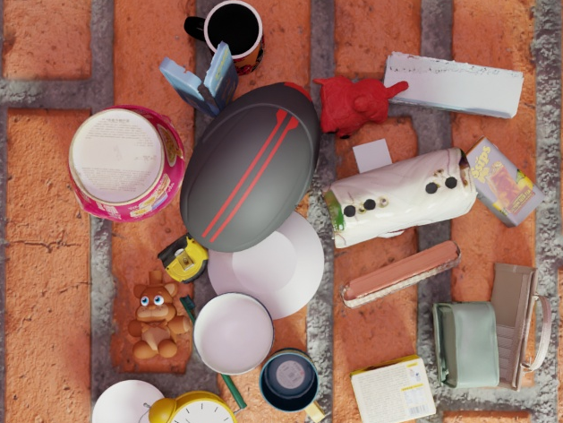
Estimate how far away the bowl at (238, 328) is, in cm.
118.9
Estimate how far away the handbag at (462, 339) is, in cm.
116.0
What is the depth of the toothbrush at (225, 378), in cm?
121.8
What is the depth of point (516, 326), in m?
1.08
